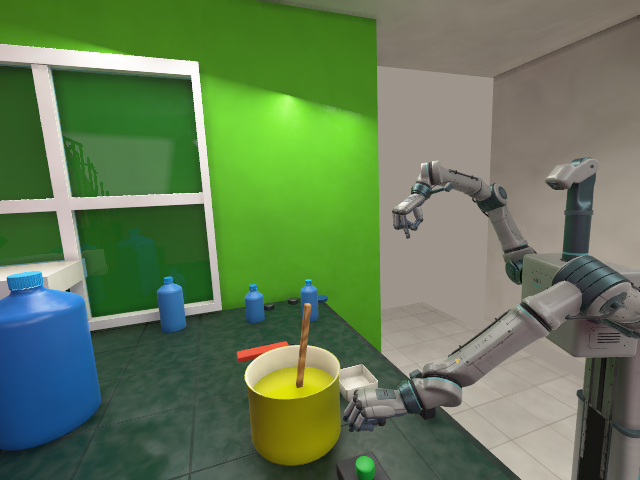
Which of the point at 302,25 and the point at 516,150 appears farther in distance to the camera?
the point at 516,150

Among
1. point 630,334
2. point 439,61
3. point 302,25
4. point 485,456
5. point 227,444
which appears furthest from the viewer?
point 439,61

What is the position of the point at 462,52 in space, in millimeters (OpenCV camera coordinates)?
(1162, -1529, 2521)

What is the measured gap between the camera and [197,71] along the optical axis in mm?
1605

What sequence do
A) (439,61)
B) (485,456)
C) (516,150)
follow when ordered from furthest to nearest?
(516,150), (439,61), (485,456)

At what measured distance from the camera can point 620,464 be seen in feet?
3.044

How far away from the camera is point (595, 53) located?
7.562 ft

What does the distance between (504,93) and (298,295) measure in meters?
2.825

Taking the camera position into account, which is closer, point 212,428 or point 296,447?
point 296,447

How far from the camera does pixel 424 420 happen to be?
0.917 metres

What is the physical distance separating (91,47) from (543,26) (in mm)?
2811

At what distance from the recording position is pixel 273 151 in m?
1.864

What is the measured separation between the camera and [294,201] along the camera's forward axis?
1947 mm

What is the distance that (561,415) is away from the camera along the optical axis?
2.012 metres

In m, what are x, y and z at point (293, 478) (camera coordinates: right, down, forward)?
(-0.064, 0.578, 0.749)

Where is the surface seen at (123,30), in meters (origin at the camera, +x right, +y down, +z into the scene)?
(-0.981, -1.046, 1.543)

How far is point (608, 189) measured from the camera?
2306 mm

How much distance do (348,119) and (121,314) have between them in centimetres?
175.5

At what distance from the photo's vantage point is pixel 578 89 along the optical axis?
242.9 cm

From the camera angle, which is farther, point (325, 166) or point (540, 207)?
point (540, 207)

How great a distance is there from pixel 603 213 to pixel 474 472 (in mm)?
2518

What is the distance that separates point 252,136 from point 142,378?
52.41 inches

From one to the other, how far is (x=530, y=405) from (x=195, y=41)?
3.077 m
